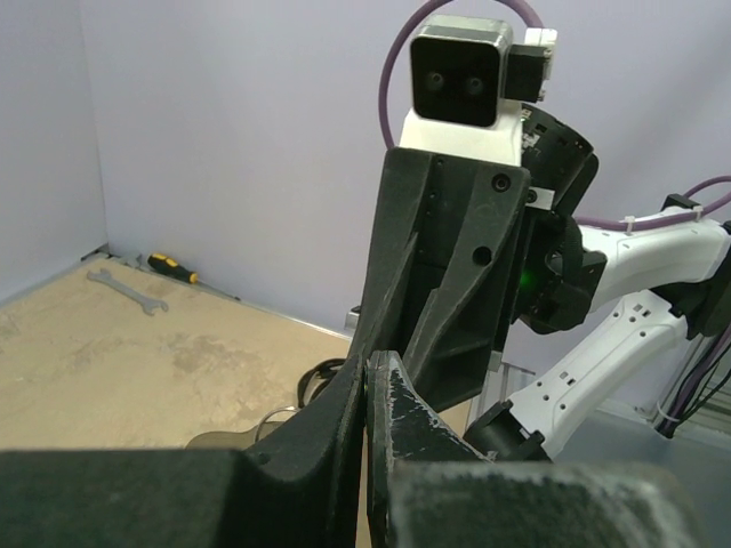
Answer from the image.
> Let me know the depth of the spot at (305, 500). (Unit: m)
0.045 metres
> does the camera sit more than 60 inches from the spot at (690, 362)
nope
